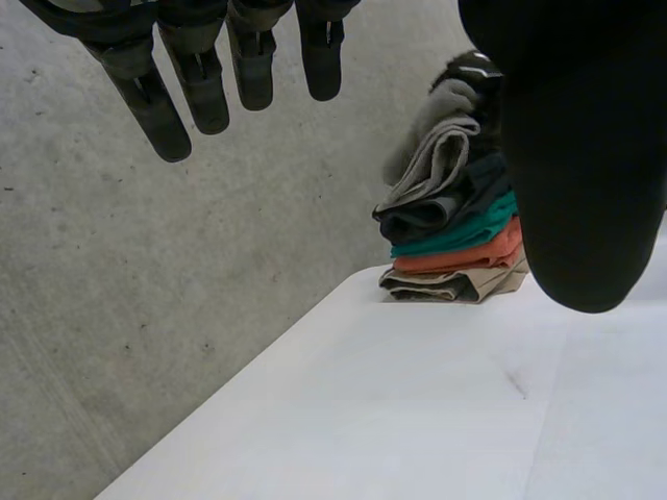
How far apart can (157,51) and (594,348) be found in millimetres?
820

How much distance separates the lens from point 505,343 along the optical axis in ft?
1.578

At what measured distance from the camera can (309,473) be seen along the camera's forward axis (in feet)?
1.372

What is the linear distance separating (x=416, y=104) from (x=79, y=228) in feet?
3.851

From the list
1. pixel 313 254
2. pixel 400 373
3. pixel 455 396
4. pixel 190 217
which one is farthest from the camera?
pixel 313 254

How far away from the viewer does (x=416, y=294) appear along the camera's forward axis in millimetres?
699

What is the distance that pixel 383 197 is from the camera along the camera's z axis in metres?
1.192

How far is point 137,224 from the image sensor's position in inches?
26.31

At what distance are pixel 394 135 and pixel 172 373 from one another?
3.140 ft

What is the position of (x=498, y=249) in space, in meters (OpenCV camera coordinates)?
(0.230, -0.006, 0.573)

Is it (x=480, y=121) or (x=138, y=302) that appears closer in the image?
(x=480, y=121)

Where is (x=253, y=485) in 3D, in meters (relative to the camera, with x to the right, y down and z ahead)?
(-0.087, 0.250, 0.437)

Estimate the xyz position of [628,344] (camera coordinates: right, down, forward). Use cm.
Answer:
(28.8, 8.9, 39.6)

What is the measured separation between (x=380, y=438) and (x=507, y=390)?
13.6 cm

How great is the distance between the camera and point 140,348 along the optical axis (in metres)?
0.640

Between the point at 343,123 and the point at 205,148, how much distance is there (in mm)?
452

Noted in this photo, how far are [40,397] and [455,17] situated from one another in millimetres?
2063

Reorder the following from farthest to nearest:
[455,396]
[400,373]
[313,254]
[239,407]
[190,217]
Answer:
1. [313,254]
2. [190,217]
3. [239,407]
4. [400,373]
5. [455,396]

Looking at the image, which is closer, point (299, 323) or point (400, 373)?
point (400, 373)

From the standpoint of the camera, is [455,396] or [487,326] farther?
[487,326]

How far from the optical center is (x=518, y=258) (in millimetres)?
604

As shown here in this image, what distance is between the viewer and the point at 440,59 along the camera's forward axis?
165.2 centimetres

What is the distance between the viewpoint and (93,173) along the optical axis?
0.632m
